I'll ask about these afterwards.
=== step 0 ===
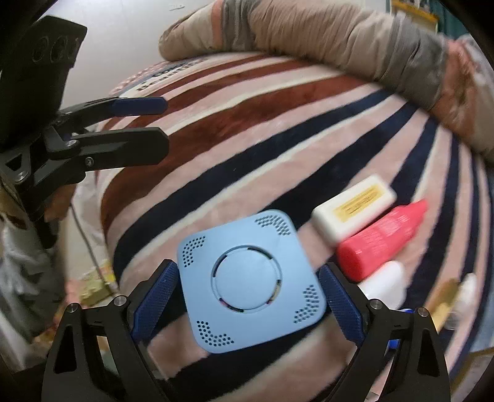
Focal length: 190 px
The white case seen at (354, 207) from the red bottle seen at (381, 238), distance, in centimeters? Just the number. 3.6
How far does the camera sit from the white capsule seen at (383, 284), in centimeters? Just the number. 9.4
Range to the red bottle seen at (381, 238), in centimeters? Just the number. 11.1
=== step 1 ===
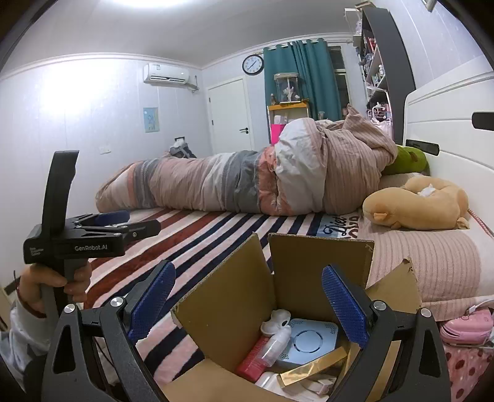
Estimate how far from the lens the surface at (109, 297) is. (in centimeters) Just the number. 34.8
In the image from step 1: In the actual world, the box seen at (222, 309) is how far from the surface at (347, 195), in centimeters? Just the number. 56.6
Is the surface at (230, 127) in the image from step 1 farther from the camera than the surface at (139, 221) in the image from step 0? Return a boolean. true
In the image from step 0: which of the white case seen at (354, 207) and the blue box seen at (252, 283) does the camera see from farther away white case
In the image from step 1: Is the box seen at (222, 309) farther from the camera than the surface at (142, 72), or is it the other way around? surface at (142, 72)
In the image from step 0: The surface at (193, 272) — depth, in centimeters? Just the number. 11.1
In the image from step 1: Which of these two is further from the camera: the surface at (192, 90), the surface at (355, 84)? surface at (192, 90)
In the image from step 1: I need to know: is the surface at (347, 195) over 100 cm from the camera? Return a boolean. false
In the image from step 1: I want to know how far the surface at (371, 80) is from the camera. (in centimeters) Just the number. 152.4
